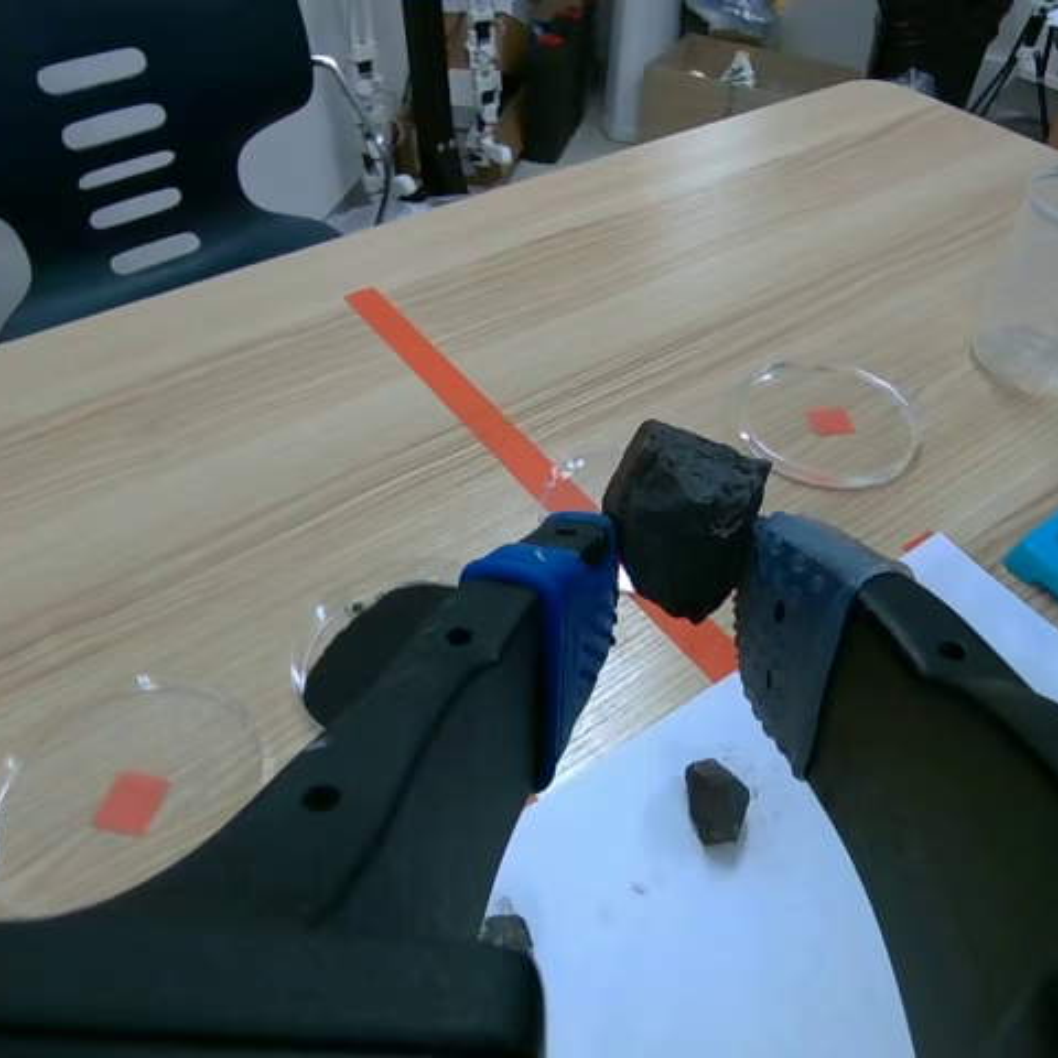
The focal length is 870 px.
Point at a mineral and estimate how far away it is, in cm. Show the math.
Location: (684, 519)
Edges: (650, 601), (707, 439)
Apparent size = √((707 - 650)² + (601 - 439)²) = 172 px
True size ≈ 3.0 cm
Depth = focal length × true size / apparent size = 870 × 3.0 / 172 = 15.2 cm
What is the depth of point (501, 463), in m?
0.412
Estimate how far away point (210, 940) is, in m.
0.053
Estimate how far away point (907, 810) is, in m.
0.103
